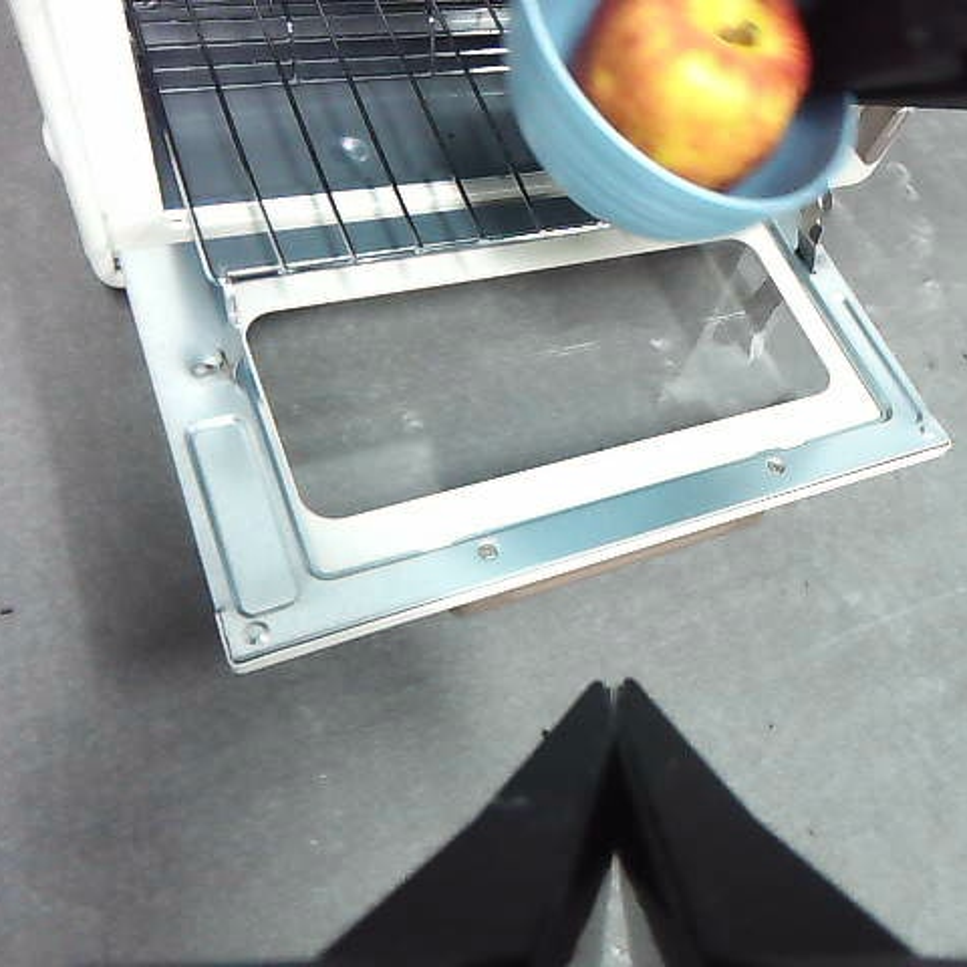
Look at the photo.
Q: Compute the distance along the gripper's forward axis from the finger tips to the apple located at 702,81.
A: To be level with the apple located at 702,81, the gripper must still advance 19.6 centimeters.
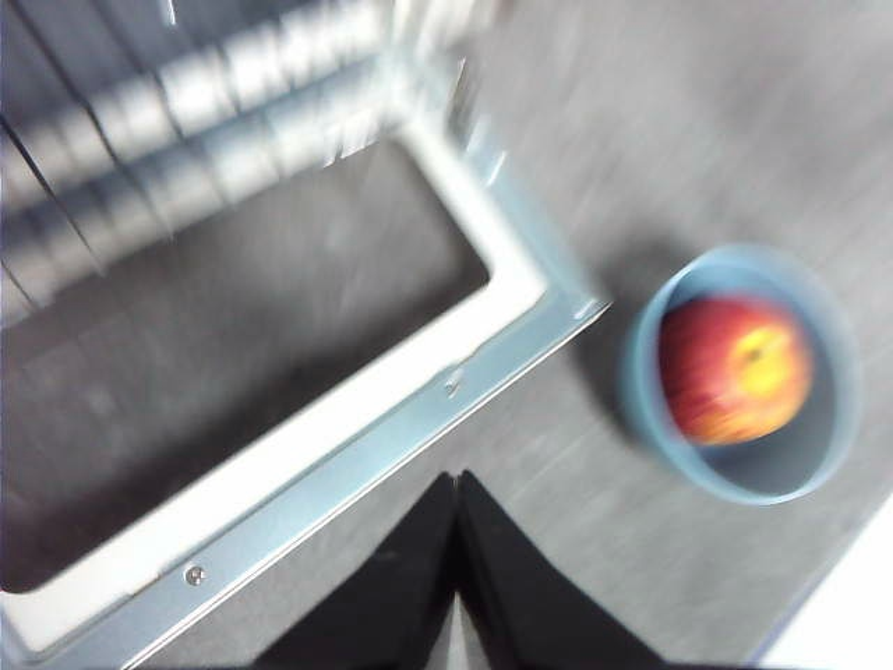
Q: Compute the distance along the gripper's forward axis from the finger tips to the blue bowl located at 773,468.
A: To be level with the blue bowl located at 773,468, the gripper must still advance 17.2 centimeters.
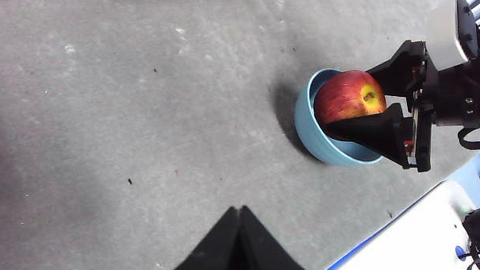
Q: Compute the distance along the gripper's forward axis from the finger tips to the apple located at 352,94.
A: To be level with the apple located at 352,94, the gripper must still advance 26.6 centimeters.
